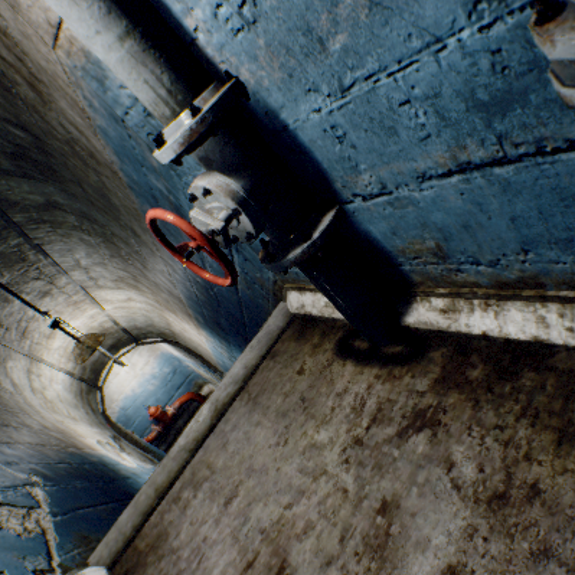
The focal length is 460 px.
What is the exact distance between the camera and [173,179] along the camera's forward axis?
2371 millimetres

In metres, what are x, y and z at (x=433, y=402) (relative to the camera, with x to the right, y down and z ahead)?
(0.50, 0.40, 1.52)

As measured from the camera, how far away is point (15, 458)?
3.19m

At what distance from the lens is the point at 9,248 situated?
416 cm

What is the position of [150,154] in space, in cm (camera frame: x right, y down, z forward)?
(-63, -61, 230)

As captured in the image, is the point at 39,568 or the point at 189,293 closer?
the point at 39,568

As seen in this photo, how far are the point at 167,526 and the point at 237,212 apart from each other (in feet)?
4.90

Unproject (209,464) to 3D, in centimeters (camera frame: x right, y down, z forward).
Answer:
(-36, 85, 219)

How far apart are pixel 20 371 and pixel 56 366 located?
0.75m

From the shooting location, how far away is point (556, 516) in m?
1.01

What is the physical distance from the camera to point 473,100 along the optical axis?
38.7 inches

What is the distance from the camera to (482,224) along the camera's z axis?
1.25m

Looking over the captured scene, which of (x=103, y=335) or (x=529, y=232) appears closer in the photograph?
(x=529, y=232)

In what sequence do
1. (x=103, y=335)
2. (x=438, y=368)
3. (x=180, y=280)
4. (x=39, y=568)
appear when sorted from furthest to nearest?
(x=103, y=335) → (x=180, y=280) → (x=39, y=568) → (x=438, y=368)

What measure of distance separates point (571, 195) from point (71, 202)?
3643 mm

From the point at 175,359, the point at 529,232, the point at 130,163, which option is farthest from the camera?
the point at 175,359

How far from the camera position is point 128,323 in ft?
21.7

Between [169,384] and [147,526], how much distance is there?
9136 millimetres

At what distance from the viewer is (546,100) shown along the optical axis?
0.88 metres

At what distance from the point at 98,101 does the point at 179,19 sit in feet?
3.07

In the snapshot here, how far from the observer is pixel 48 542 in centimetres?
228

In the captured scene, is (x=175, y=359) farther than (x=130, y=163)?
Yes

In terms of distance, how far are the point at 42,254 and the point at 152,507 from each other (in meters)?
3.00
